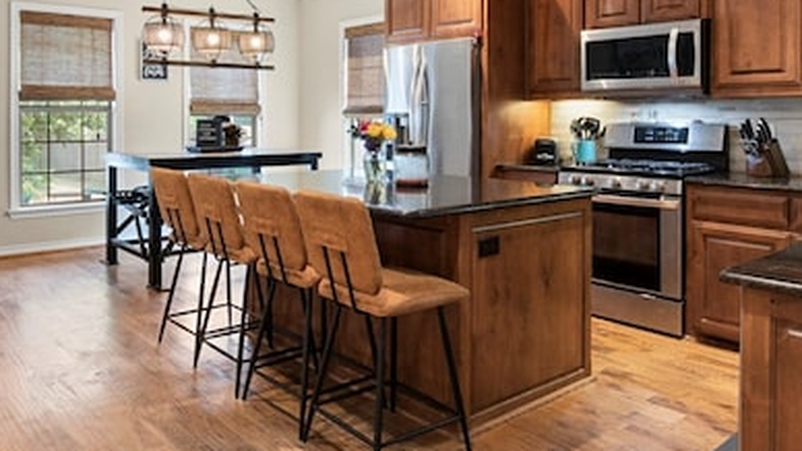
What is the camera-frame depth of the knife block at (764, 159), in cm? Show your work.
Edges: (745, 160), (786, 160)
Actual size across the view ≈ 22.9 cm
Apparent size = 786 − 745 = 41 px
Focal length ≈ 700 px
Distance from the camera = focal length × actual size ÷ apparent size = 700 × 22.9 ÷ 41 = 391.0 cm
